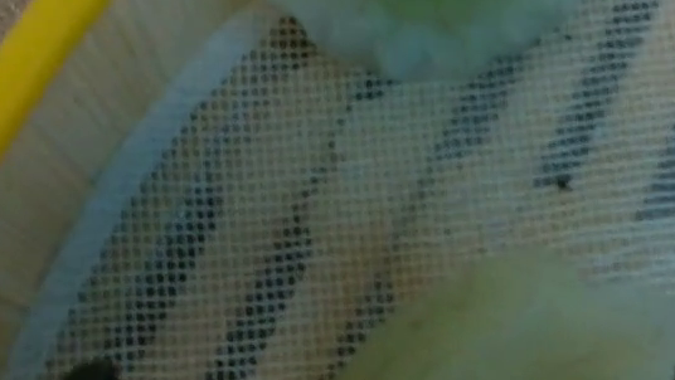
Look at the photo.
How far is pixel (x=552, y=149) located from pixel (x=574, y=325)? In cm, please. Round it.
2 centimetres
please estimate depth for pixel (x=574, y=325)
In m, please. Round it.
0.14 metres
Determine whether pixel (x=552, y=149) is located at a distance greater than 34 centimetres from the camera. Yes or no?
no
